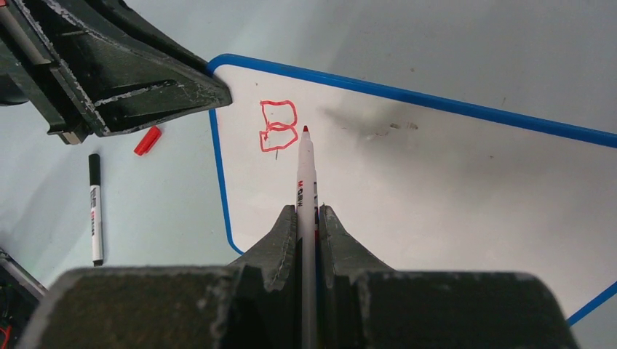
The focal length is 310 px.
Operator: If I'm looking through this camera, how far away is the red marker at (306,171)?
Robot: 14.3 centimetres
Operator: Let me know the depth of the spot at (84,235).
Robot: 38.4 centimetres
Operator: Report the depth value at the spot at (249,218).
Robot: 28.1 centimetres
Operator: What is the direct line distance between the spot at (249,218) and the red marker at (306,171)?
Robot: 15.3 centimetres
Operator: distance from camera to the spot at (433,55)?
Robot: 35.6 centimetres
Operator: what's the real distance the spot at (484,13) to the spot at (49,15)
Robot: 40.0 centimetres
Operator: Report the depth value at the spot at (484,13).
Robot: 35.6 centimetres
